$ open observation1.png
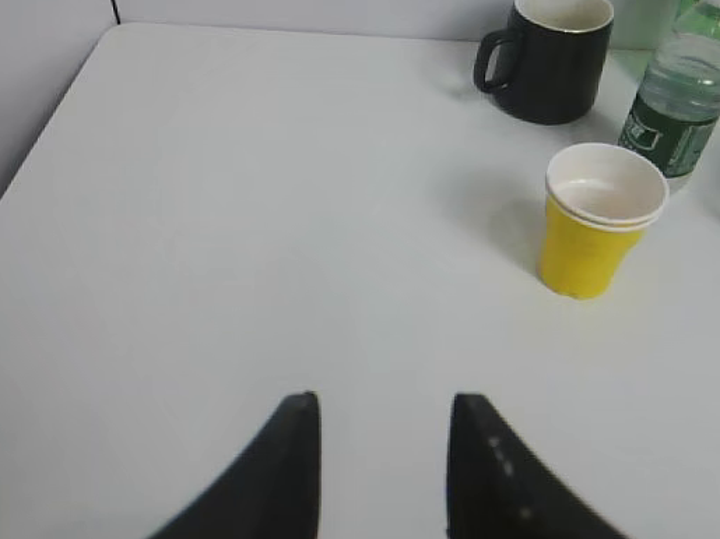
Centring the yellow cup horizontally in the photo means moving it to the left.
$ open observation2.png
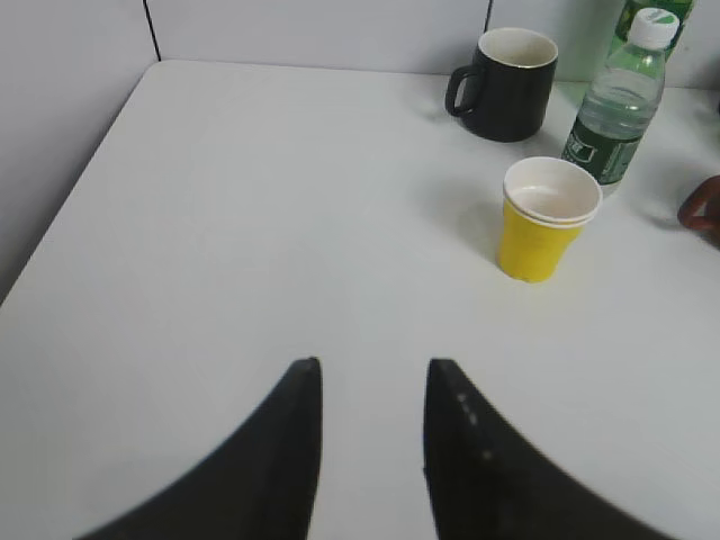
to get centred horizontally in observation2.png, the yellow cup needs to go left.
